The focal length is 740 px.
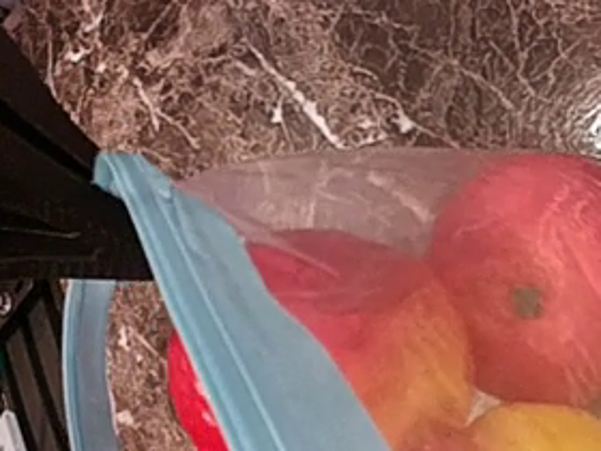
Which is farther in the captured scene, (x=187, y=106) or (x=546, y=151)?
(x=187, y=106)

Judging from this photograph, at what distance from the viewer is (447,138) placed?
289mm

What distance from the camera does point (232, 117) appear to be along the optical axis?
1.201 feet

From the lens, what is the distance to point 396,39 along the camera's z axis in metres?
0.316

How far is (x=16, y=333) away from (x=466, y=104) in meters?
0.318

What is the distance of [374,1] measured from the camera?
329 millimetres

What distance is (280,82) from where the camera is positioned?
1.155ft

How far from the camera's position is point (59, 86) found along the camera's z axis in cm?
48.1

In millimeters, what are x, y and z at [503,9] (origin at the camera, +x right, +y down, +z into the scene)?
(82, -90, 287)

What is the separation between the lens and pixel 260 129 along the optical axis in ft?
1.155

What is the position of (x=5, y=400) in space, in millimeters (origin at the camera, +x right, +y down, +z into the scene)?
(-192, 109, 441)

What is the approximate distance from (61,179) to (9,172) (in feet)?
0.040

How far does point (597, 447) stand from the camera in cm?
14.3

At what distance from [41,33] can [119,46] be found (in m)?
0.111

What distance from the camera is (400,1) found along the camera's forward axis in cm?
32.0

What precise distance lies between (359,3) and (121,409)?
23.5 centimetres

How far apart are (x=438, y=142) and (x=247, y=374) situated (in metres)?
0.214

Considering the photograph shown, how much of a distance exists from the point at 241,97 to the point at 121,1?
0.153 m

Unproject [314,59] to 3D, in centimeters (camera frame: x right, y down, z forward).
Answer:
(0.6, -7.8, 34.2)
